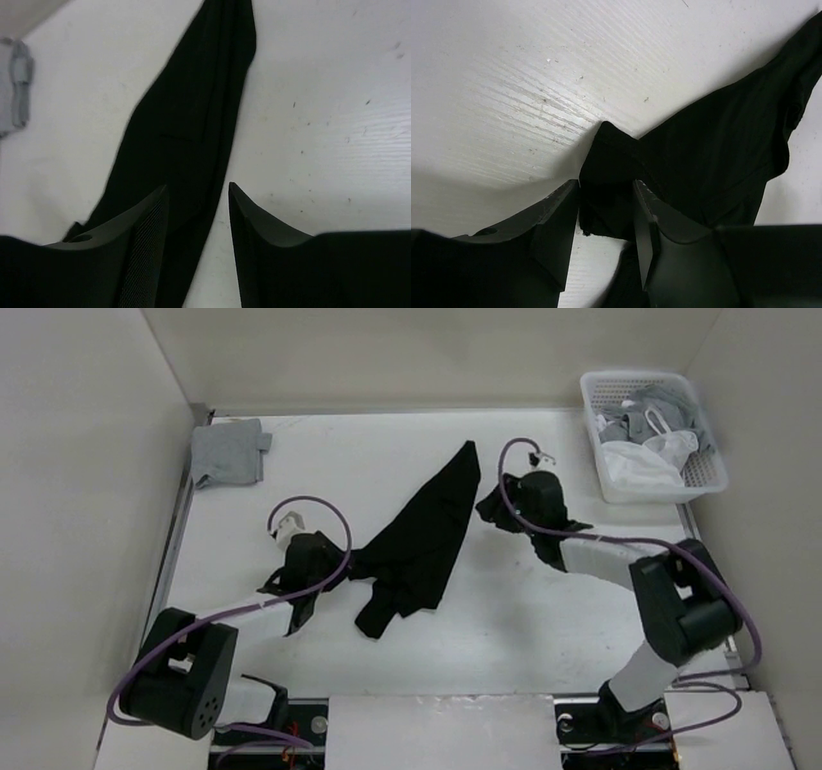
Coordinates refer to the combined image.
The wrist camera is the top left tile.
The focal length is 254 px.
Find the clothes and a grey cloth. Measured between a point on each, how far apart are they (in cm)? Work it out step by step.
Clothes: at (186, 122), depth: about 25.7 cm
Grey cloth: at (16, 83), depth: about 51.1 cm
Gap across the image: about 38.7 cm
Depth gap = 51.1 - 25.7 = 25.4 cm
Total distance = sqrt(gap across the image^2 + depth gap^2) = sqrt(38.7^2 + 25.4^2) = 46.3 cm
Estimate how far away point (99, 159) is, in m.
0.359
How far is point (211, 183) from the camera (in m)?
0.239
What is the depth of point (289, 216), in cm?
20.3
